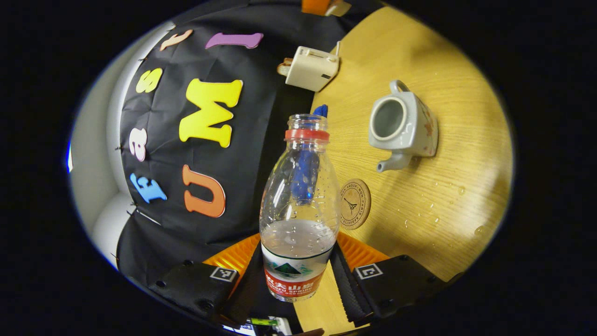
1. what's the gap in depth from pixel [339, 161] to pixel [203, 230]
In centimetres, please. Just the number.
35.6
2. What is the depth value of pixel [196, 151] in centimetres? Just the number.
56.7
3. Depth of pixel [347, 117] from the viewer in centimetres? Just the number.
31.0
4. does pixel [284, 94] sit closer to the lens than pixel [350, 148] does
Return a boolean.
false
